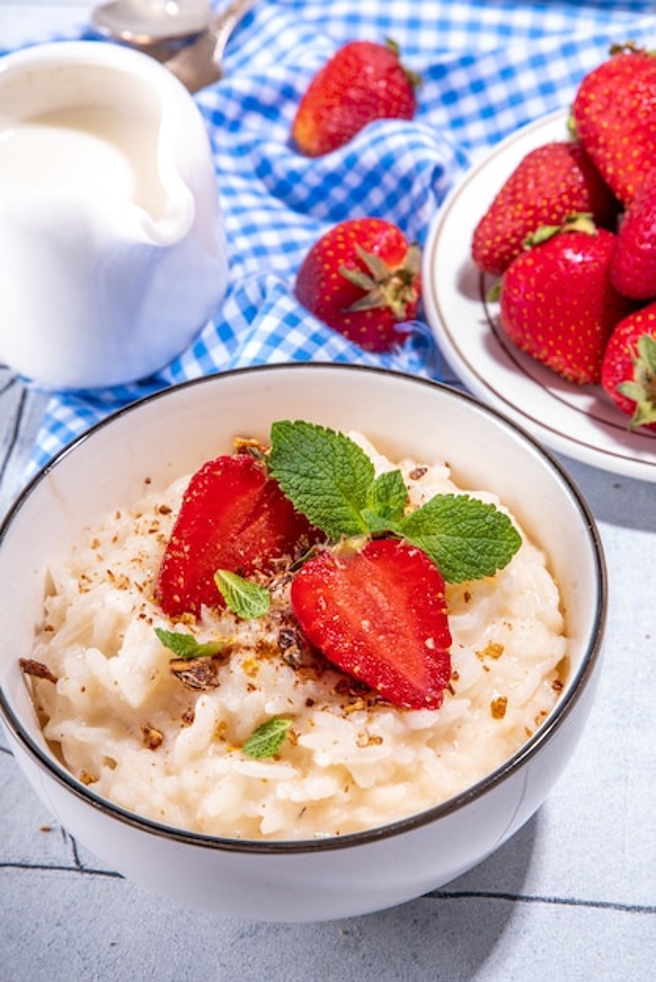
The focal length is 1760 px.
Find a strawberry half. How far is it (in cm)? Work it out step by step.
Pixel: (379, 618)
Opposite edges: (320, 552), (443, 697)
Size in pixels = sqrt((443 - 320)^2 + (697 - 552)^2) = 190 px
True size: about 3.8 cm
Distance from the camera = focal length * true size / size in pixels = 1760 * 3.8 / 190 = 35.2 cm
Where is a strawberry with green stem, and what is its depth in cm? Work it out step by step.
Pixel: (564, 298)
Opposite edges: (561, 375), (567, 221)
Size in pixels = sqrt((567 - 561)^2 + (375 - 221)^2) = 154 px
True size: about 4.2 cm
Distance from the camera = focal length * true size / size in pixels = 1760 * 4.2 / 154 = 48.0 cm
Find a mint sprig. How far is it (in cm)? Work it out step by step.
Pixel: (385, 502)
Opposite edges: (272, 449), (510, 559)
Size in pixels = sqrt((510 - 272)^2 + (559 - 449)^2) = 262 px
True size: about 5.6 cm
Distance from the camera = focal length * true size / size in pixels = 1760 * 5.6 / 262 = 37.6 cm
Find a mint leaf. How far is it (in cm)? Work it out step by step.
Pixel: (462, 535)
Opposite edges: (402, 520), (515, 551)
Size in pixels = sqrt((515 - 402)^2 + (551 - 520)^2) = 117 px
True size: about 2.5 cm
Distance from the camera = focal length * true size / size in pixels = 1760 * 2.5 / 117 = 37.6 cm
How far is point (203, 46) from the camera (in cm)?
61.1
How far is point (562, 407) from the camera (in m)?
0.472
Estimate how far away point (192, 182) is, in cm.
48.5
